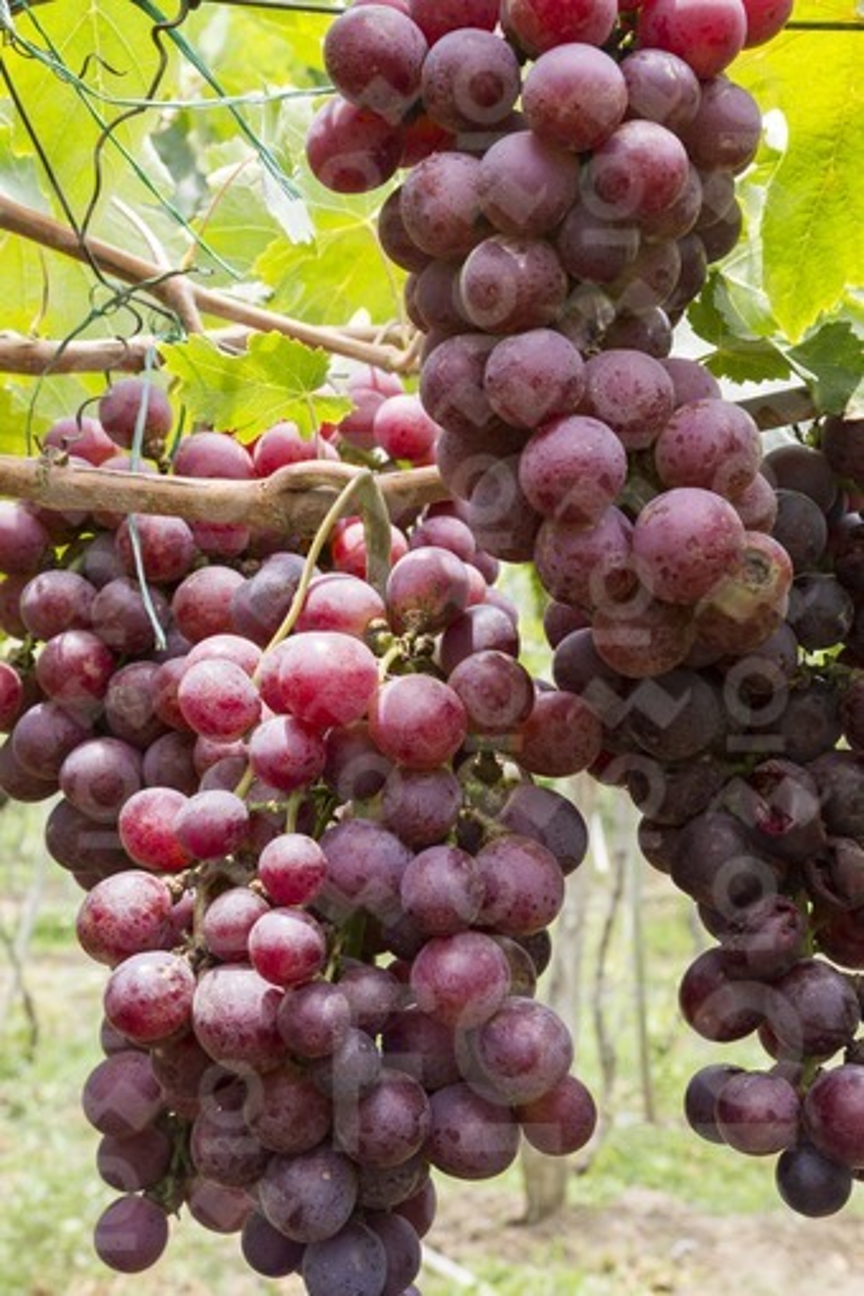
Q: How far away does the dark purple grape @ (471, 1134) sit from the point where this was shot?
A) 480 millimeters B) 220 millimeters C) 1046 millimeters D) 101 millimeters
A: A
Q: Please check if the single grape @ (687, 545)'s width goes beyond 13 millimeters.
A) No B) Yes
A: B
Q: How much jaw opening does the dark purple grape @ (471, 1134) require?
A) 100 millimeters B) 23 millimeters C) 47 millimeters
A: B
